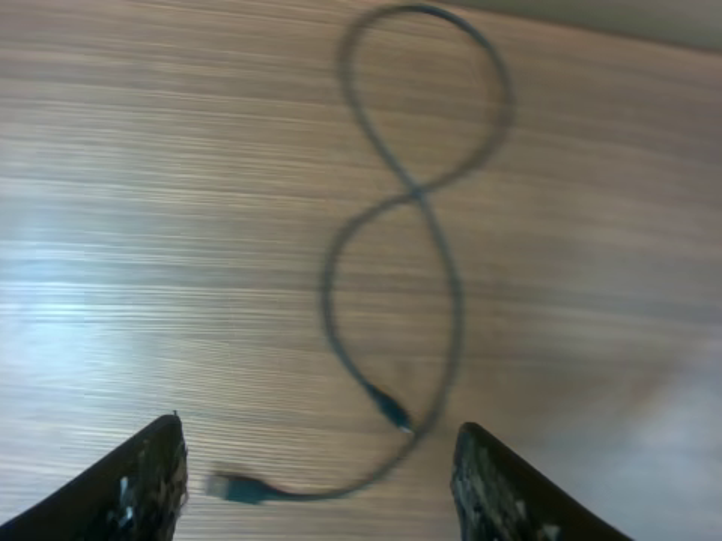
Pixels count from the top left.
Now find how far pixel (363, 42) is from pixel (291, 84). I need it in centimeters. 7 centimeters
Now find how far pixel (629, 328) is from pixel (646, 415). I need it in centimeters. 6 centimeters
Now find how far pixel (627, 520) is from pixel (130, 163). I need it in centimeters. 44 centimeters
Along the viewing direction, how far away is pixel (474, 299) (centimeters)? 36 centimeters
Report the depth value at pixel (130, 163). I need it in centimeters. 33 centimeters
please estimate depth for pixel (646, 415)
I need it in centimeters. 37 centimeters
From the camera, how far is pixel (629, 328) (centimeters)? 38 centimeters
